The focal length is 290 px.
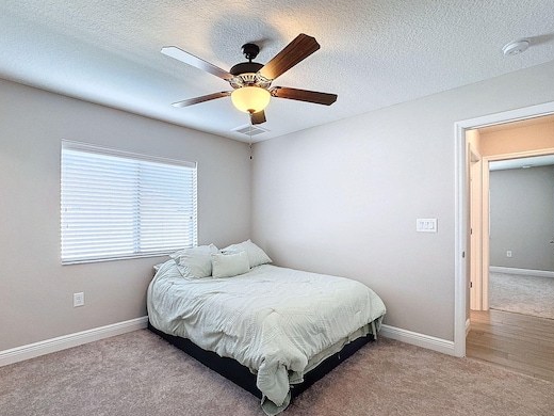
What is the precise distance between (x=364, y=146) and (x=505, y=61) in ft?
4.45

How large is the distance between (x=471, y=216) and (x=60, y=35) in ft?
15.0

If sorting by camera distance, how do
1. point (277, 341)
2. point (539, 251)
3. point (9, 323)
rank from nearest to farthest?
point (277, 341)
point (9, 323)
point (539, 251)

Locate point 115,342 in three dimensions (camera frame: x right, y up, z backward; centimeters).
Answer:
(-166, -139, -291)

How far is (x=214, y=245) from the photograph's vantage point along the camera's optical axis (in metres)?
4.02

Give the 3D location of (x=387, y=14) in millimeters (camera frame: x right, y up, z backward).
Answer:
(649, 1138, -1810)

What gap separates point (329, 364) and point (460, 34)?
101 inches

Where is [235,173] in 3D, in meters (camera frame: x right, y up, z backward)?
(-0.63, 0.51, -4.48)

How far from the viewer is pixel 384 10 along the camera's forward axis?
1772 mm

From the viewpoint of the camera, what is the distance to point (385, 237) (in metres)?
3.20

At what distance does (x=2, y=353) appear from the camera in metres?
2.41

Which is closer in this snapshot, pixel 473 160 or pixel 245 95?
pixel 245 95

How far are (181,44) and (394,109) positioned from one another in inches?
87.0

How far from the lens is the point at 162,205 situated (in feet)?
11.9

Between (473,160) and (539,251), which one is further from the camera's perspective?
(539,251)

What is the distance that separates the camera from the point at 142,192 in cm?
346

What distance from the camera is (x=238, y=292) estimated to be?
8.53 feet

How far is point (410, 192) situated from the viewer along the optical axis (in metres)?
3.05

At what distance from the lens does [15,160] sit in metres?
2.58

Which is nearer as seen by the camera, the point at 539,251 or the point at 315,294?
the point at 315,294

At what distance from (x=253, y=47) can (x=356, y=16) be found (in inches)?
27.0

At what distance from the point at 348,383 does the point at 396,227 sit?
163 centimetres

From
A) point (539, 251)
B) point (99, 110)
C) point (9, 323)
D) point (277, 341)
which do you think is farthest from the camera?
point (539, 251)
